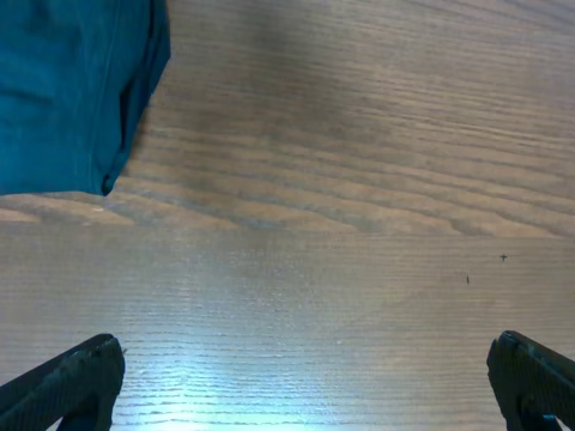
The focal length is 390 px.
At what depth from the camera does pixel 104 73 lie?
0.782ft

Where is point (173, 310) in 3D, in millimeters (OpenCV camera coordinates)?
(-79, 66, 273)

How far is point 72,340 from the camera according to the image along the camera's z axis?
0.860 feet

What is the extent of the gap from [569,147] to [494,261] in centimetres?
12.9

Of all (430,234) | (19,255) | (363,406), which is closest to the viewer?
(19,255)

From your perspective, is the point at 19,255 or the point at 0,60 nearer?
the point at 0,60

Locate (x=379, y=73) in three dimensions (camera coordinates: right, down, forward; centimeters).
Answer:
(7.4, -11.5, 31.1)

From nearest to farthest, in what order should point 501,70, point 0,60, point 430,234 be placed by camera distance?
point 0,60, point 430,234, point 501,70

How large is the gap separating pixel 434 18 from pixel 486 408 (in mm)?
324

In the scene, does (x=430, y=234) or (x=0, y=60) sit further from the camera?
(x=430, y=234)

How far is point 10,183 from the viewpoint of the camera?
23.4cm

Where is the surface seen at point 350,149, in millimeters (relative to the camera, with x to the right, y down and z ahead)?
(49, -52, 302)

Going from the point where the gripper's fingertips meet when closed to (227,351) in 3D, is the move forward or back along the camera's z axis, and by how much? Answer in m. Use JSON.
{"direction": "forward", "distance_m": 0.180}

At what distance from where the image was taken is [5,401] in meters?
0.064

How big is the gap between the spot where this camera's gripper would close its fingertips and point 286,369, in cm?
20.0

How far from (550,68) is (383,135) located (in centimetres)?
17.7

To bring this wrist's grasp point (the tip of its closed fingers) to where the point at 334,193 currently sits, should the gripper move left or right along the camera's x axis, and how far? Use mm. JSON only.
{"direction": "right", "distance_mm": 32}

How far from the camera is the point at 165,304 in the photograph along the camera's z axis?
27.2 centimetres

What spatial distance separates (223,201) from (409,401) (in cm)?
20.5

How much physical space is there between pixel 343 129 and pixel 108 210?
18.0 centimetres

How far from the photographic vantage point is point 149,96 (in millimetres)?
281

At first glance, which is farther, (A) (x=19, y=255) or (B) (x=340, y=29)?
(B) (x=340, y=29)

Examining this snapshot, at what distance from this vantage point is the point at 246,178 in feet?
0.945

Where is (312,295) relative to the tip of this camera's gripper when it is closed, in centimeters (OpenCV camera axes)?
(1.4, 2.5, 19.2)

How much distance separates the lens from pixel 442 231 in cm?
30.6

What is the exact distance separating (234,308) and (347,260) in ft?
0.297

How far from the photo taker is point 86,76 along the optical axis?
0.789 ft
